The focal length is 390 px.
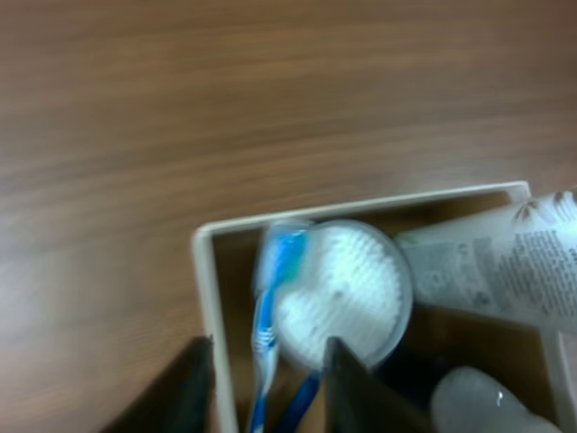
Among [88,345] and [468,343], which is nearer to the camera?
[88,345]

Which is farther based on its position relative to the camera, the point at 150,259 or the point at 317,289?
the point at 150,259

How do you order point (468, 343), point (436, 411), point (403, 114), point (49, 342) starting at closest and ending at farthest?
point (436, 411) < point (49, 342) < point (468, 343) < point (403, 114)

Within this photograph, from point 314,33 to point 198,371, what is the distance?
306 millimetres

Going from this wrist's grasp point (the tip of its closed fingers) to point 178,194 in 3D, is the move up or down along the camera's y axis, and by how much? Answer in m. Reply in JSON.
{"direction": "up", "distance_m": 0.050}

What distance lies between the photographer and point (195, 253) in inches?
10.87

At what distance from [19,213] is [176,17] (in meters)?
0.182

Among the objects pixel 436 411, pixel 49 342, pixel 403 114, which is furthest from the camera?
pixel 403 114

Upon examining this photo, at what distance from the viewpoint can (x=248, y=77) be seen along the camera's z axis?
302 millimetres

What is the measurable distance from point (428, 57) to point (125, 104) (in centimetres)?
25.6

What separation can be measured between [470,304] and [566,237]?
0.067 m

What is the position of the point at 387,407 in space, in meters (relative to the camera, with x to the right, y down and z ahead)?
(0.016, 0.030, 0.062)

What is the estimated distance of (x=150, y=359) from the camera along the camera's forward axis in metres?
0.260

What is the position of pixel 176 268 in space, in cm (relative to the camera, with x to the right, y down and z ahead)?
(-7.9, 3.7, 27.2)

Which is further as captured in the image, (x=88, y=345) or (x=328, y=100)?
(x=328, y=100)

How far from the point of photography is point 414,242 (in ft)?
0.806

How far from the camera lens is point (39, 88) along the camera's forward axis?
26.3 centimetres

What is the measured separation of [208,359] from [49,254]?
0.709ft

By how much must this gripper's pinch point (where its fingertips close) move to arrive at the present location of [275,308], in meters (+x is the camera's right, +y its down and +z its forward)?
(-0.002, 0.014, 0.108)

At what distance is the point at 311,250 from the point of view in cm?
21.2

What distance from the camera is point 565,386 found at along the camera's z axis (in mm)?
221

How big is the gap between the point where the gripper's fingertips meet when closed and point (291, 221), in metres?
0.105

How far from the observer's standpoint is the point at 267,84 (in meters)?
0.305

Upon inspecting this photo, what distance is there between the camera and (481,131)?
34.9cm

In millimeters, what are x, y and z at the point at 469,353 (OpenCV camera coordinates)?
(132, 100, 289)

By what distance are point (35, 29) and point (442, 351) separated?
15.20 inches

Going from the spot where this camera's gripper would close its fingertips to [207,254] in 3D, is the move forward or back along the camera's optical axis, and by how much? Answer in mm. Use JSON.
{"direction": "forward", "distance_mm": 86}
